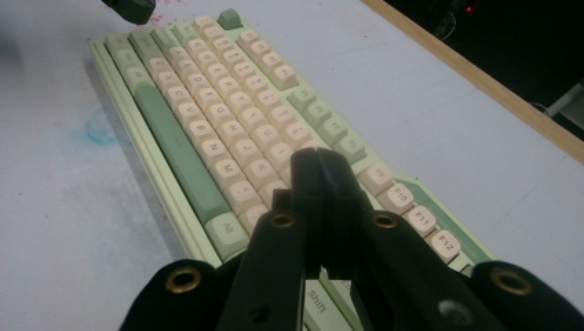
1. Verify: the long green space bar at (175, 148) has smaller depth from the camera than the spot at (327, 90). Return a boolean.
true
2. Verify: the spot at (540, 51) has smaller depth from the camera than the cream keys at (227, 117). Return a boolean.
false
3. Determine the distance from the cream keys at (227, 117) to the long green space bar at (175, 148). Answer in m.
0.043
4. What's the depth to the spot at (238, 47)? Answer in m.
0.270
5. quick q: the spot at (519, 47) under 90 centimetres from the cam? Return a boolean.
false
